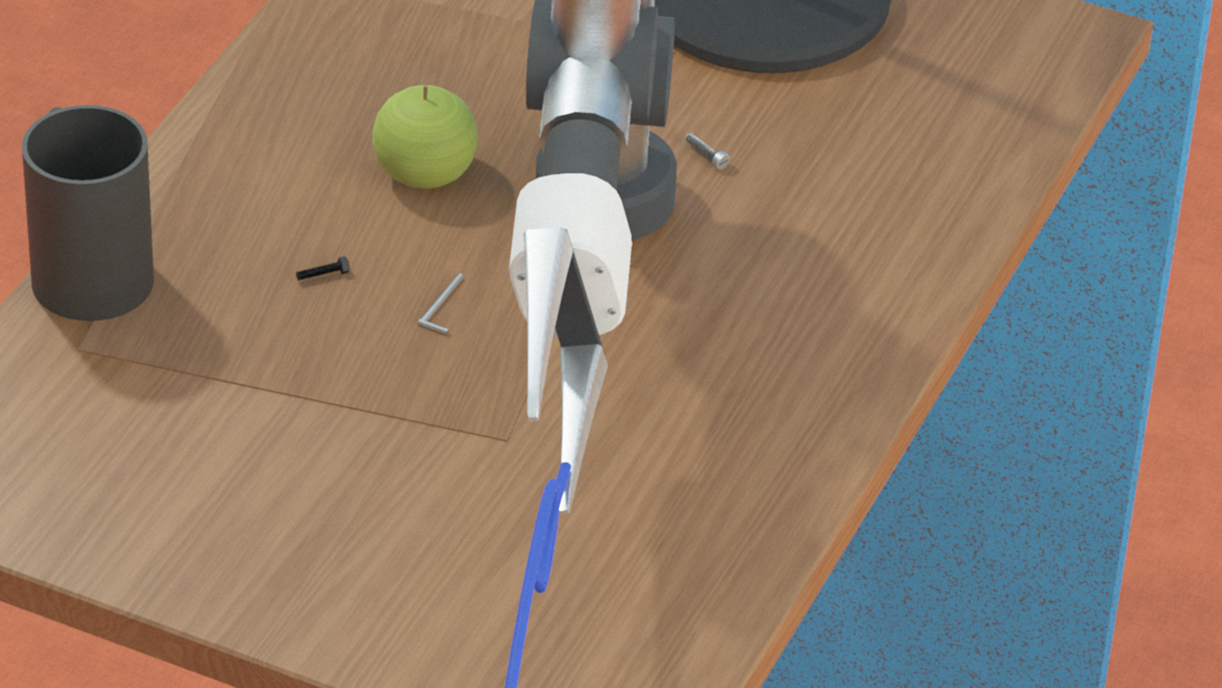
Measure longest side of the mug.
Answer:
At full length, the mug measures close to 13cm.
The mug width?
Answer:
From the image, the width of the mug is estimated at 7cm.
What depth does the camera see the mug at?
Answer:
The mug sits 255cm from the camera.
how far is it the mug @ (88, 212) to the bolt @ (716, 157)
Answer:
Taking depth into account, the mug @ (88, 212) and the bolt @ (716, 157) are 41cm apart.
